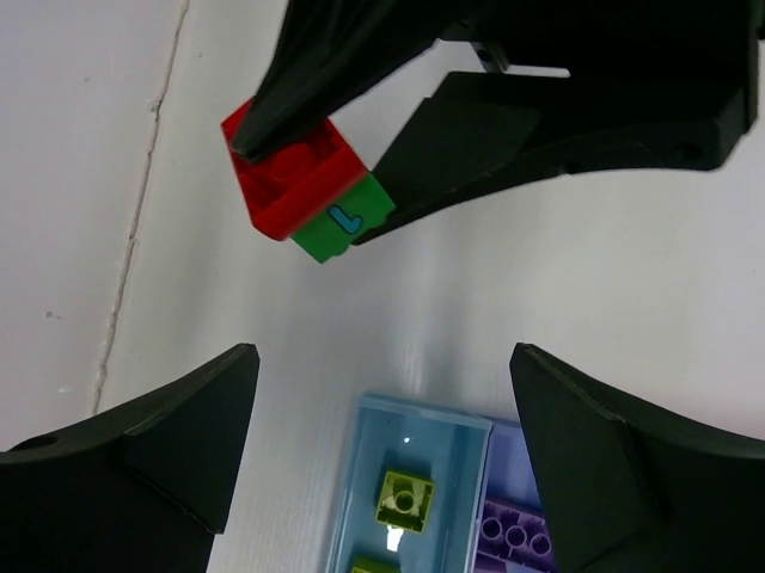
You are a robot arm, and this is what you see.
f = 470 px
If the purple lego located at (514, 536) is ranked as more distant from the camera than the red lego located at (288, 188), is that ranking correct or wrong?
correct
Someone behind the camera is looking at the red lego located at (288, 188). Which way should they turn their head to see the green lego located at (404, 494), left or right?
right
If a cover slid in from the right edge of the image, would the purple lego located at (514, 536) be hidden before or after the red lego located at (288, 188)?
before
First claim: the red lego located at (288, 188) is closer to the camera than the green lego located at (404, 494). Second claim: the green lego located at (404, 494) is closer to the camera than the red lego located at (288, 188). Which should be rejected, the first claim or the second claim?
the second claim
